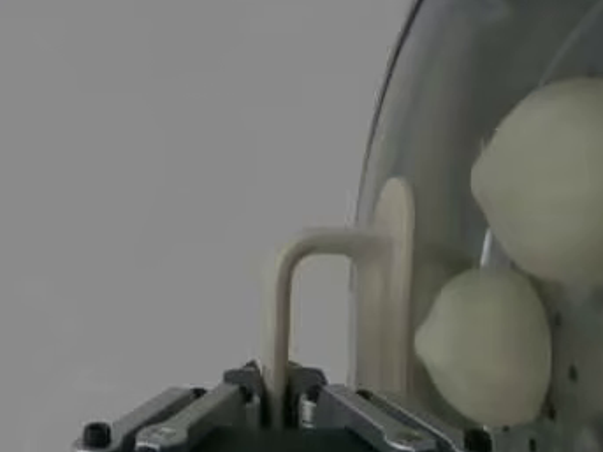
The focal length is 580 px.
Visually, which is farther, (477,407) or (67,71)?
(67,71)

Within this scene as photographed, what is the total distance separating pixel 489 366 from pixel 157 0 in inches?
16.69

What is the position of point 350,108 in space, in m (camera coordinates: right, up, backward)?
(0.044, 0.109, -0.542)

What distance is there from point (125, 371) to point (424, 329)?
1.024 ft

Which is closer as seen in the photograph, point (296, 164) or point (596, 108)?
point (596, 108)

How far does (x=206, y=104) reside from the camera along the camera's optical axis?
52.3 cm

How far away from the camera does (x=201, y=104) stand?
0.522 metres

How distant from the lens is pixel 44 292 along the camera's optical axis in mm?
494

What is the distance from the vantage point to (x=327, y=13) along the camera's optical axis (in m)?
0.543

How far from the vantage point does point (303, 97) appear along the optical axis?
53.7 centimetres

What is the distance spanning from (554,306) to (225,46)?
1.228ft

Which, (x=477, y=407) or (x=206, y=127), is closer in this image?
(x=477, y=407)

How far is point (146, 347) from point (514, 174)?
0.387 metres

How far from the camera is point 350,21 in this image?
0.546m

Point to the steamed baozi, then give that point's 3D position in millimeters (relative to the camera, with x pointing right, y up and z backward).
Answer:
(572, 178), at (87, 15, -196)

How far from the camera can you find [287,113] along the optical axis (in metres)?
0.535

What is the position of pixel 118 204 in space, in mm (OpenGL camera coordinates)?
(-164, 19, -507)

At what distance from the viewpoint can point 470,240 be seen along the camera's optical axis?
30.3 cm
